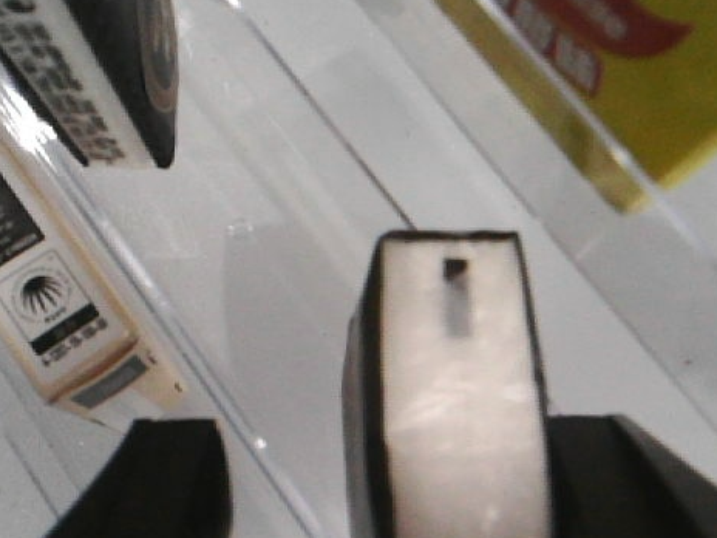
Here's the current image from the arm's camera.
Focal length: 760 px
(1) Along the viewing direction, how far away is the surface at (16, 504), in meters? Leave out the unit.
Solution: 0.236
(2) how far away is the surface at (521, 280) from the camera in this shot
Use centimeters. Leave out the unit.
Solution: 10.1
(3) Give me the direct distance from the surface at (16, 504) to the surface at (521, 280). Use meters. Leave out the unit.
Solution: 0.198
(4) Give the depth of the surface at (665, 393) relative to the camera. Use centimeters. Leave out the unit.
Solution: 26.7
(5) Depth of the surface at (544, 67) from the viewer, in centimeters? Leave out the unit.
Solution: 22.3
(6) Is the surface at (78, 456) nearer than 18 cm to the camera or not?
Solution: No
